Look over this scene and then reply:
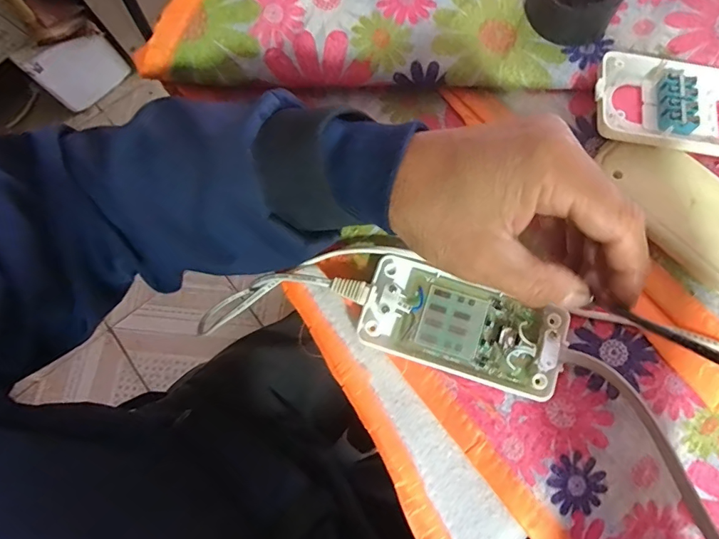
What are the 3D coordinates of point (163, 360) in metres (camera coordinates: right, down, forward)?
(-0.486, 0.228, 1.170)

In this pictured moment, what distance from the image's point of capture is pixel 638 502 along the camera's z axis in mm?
251

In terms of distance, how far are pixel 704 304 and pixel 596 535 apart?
0.495ft

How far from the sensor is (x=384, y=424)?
0.271m

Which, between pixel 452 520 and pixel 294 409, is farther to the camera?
pixel 294 409

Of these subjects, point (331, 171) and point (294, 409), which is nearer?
point (331, 171)

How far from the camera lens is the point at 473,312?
27.8 centimetres

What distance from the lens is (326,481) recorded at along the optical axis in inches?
20.05

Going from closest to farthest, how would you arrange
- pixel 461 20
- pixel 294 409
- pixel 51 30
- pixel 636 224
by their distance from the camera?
1. pixel 636 224
2. pixel 461 20
3. pixel 294 409
4. pixel 51 30

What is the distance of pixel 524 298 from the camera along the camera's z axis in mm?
202

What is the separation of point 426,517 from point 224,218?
0.200 m

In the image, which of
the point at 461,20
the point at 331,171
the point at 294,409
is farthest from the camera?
the point at 294,409

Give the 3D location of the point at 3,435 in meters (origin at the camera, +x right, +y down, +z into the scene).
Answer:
(-0.175, 0.082, 0.239)

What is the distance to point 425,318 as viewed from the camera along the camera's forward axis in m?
0.280

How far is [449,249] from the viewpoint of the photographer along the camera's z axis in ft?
0.654

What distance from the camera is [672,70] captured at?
0.271 meters

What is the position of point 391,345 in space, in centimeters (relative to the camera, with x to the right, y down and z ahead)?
(2.1, 4.8, 27.8)

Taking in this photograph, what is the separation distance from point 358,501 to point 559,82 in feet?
1.575

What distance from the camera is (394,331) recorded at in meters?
0.282

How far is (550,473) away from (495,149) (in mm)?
188

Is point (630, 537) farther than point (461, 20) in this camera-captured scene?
No

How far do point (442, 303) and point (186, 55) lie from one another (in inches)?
9.24

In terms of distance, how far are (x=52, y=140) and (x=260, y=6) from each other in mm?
152
